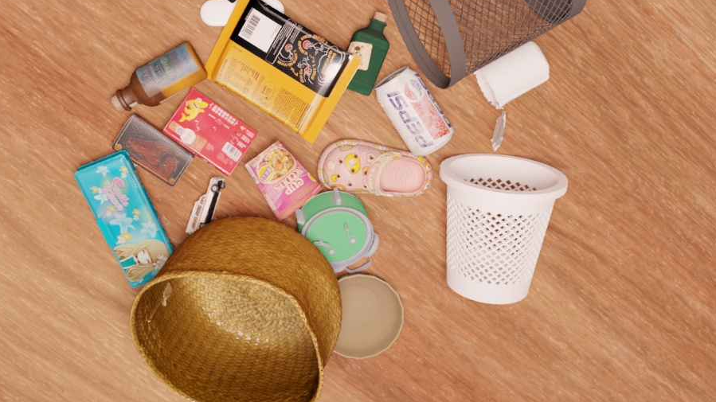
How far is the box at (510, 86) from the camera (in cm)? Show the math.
Opposite edges: (549, 65), (491, 144)
Real size ≈ 15.9 cm
Size in pixels = √((549 - 491)² + (144 - 65)²) = 98 px
Focal length ≈ 730 px
Distance from the camera = focal length × real size / size in pixels = 730 × 15.9 / 98 = 118.4 cm
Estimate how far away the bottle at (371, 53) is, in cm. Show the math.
Opposite edges: (382, 12), (352, 90)
Real size ≈ 13.5 cm
Size in pixels = √((382 - 352)² + (90 - 12)²) = 84 px
Distance from the camera = focal length × real size / size in pixels = 730 × 13.5 / 84 = 117.3 cm
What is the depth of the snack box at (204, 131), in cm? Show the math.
Opposite edges: (177, 109), (243, 154)
Real size ≈ 13.4 cm
Size in pixels = √((243 - 177)² + (154 - 109)²) = 80 px
Distance from the camera = focal length × real size / size in pixels = 730 × 13.4 / 80 = 122.3 cm
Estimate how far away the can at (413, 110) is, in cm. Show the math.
Opposite edges: (389, 74), (437, 149)
Real size ≈ 14.6 cm
Size in pixels = √((437 - 389)² + (149 - 74)²) = 89 px
Distance from the camera = focal length × real size / size in pixels = 730 × 14.6 / 89 = 119.8 cm
